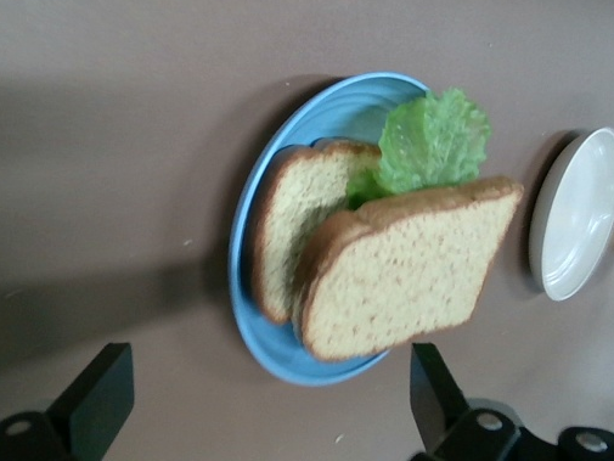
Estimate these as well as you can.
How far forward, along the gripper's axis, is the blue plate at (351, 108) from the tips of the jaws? 0.118 metres.
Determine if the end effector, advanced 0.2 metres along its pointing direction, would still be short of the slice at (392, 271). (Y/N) N.
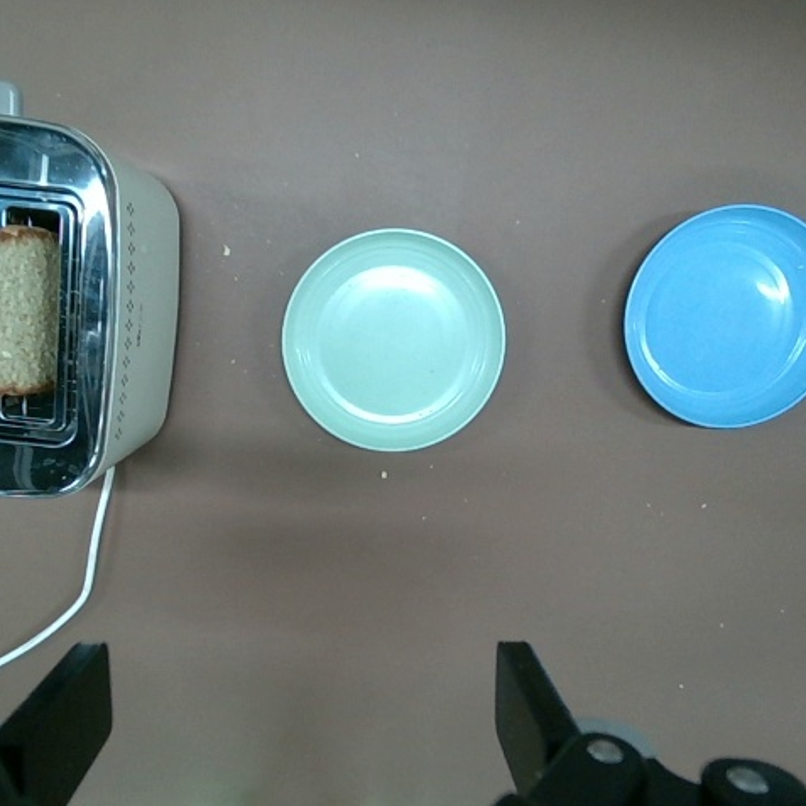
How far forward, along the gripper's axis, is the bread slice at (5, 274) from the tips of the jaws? 0.246 metres.
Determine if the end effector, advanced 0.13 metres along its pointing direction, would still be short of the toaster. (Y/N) Y.
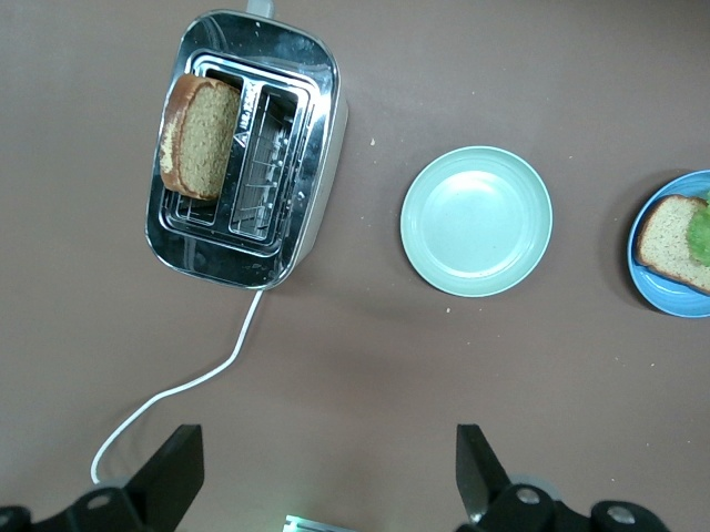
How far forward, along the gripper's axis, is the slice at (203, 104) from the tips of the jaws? 0.219 metres.
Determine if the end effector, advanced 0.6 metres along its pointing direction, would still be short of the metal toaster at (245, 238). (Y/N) N.
